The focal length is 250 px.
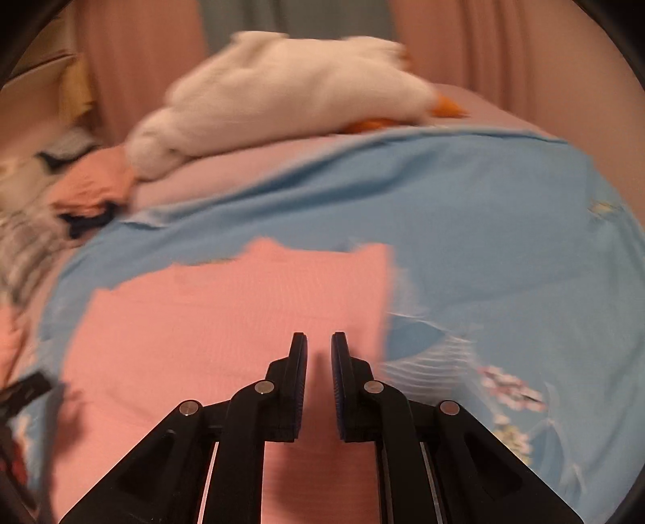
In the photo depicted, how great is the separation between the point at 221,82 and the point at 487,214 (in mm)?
393

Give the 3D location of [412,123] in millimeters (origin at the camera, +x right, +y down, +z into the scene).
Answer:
(161, -268, 349)

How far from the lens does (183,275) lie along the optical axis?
260mm

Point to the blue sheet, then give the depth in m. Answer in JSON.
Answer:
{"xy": [503, 241], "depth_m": 0.211}

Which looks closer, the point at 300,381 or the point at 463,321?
the point at 300,381

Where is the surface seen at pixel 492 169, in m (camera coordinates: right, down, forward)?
(0.235, -0.144, 0.252)

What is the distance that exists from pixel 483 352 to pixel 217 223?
32.5 cm

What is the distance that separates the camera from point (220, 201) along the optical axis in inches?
12.08

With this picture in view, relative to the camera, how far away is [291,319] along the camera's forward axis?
184 mm

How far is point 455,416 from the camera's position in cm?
6.1

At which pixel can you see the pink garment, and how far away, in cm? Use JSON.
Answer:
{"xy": [226, 322], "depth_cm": 20.0}

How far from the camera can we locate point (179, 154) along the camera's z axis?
373 mm

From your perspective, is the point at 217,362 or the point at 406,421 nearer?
the point at 406,421

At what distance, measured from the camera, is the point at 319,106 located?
0.295 meters

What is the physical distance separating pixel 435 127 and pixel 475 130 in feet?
0.244

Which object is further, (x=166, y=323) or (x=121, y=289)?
(x=121, y=289)

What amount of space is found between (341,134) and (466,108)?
42.8 cm

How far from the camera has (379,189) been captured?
0.928 ft

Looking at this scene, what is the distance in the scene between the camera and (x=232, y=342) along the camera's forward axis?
18.4cm
